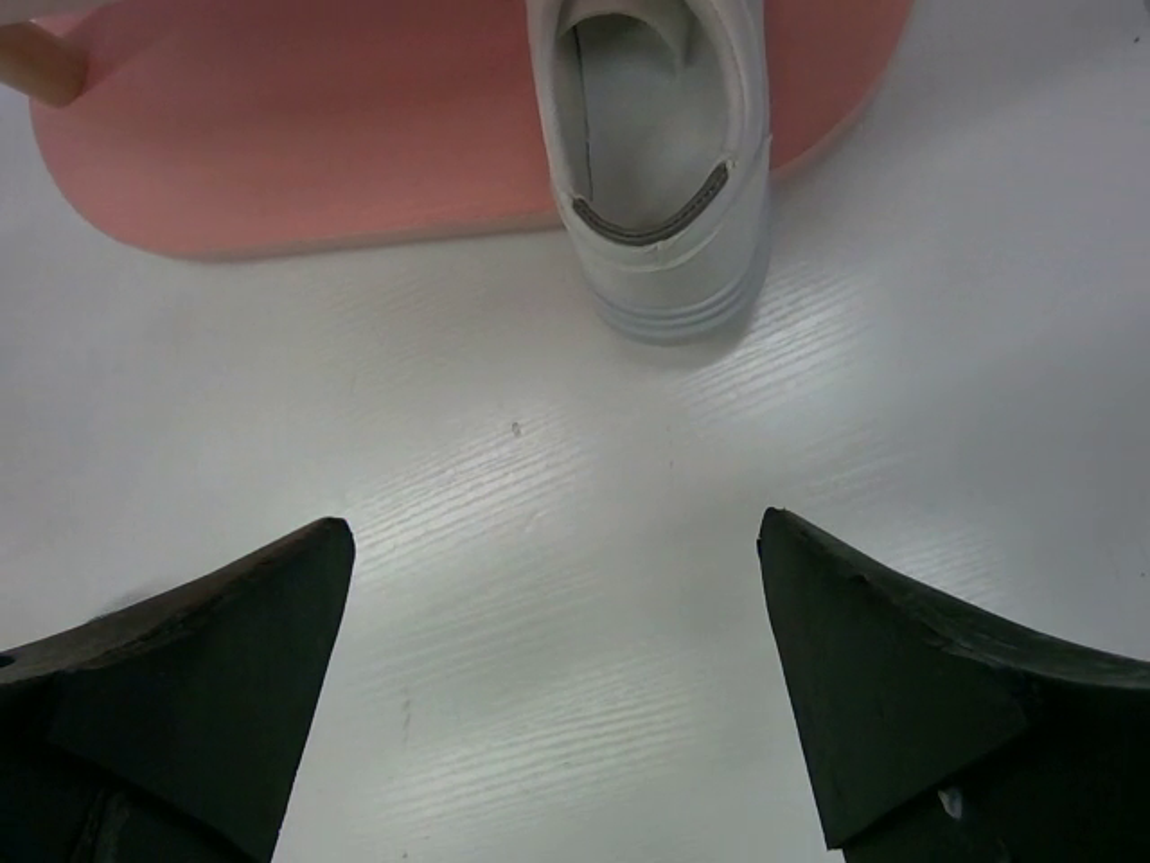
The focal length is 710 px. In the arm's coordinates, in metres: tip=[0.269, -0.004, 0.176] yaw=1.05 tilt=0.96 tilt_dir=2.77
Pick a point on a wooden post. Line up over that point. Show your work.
Wooden post: at (42, 63)
Where the gripper would land: (648, 507)
Offset right in the image ≈ -0.252 m
Offset up in the image ≈ 0.197 m
Image right, in the arm's axes = (cos(yaw), sin(yaw)) = (cos(1.05), sin(1.05)) = (0.498, 0.867)
Image up, in the arm's axes = (-sin(yaw), cos(yaw)) = (-0.867, 0.498)
Move = offset right × image right + offset up × image up = -0.252 × (0.498, 0.867) + 0.197 × (-0.867, 0.498) = (-0.296, -0.120) m
Target = tip + move = (0.269, -0.004) + (-0.296, -0.120) = (-0.027, -0.124) m
Distance to move = √((-0.296)² + (-0.120)²) = 0.319 m
Lined up to begin with (within 0.02 m)? 0.319 ≥ 0.02, so no
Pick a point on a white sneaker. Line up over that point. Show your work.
White sneaker: at (649, 85)
Where the gripper would land: (648, 507)
Offset right in the image ≈ 0.013 m
Offset up in the image ≈ 0.141 m
Image right, in the arm's axes = (cos(yaw), sin(yaw)) = (cos(1.05), sin(1.05)) = (0.498, 0.867)
Image up, in the arm's axes = (-sin(yaw), cos(yaw)) = (-0.867, 0.498)
Move = offset right × image right + offset up × image up = 0.013 × (0.498, 0.867) + 0.141 × (-0.867, 0.498) = (-0.116, 0.081) m
Target = tip + move = (0.269, -0.004) + (-0.116, 0.081) = (0.153, 0.077) m
Distance to move = √((-0.116)² + 0.081²) = 0.141 m
Lined up to begin with (within 0.02 m)? 0.141 ≥ 0.02, so no
